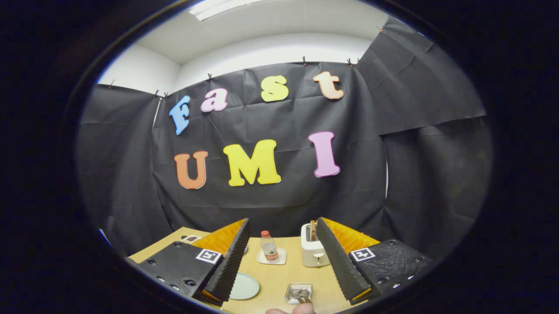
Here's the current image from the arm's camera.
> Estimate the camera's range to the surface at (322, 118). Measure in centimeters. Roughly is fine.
89 centimeters
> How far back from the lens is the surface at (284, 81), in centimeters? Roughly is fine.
90 centimeters
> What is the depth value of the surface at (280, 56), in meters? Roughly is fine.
0.92 meters
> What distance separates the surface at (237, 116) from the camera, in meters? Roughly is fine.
0.88 meters
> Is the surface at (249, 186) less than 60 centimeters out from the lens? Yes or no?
no
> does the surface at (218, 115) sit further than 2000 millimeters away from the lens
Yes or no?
no
